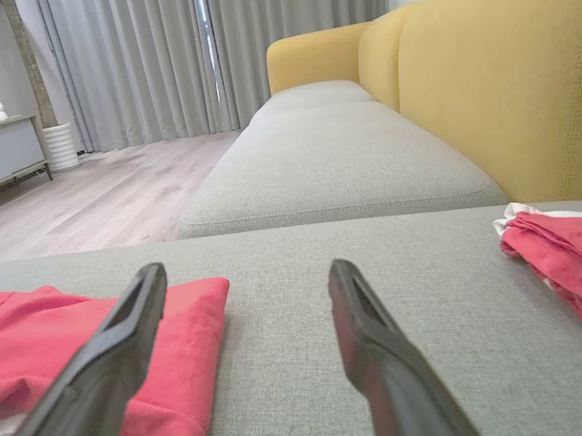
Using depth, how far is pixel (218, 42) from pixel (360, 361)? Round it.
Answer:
About 381cm
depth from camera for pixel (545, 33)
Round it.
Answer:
About 58cm
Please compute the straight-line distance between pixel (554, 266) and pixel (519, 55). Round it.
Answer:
About 49cm
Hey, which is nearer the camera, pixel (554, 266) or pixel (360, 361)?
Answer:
Pixel (360, 361)
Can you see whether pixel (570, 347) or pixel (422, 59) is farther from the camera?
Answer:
Pixel (422, 59)
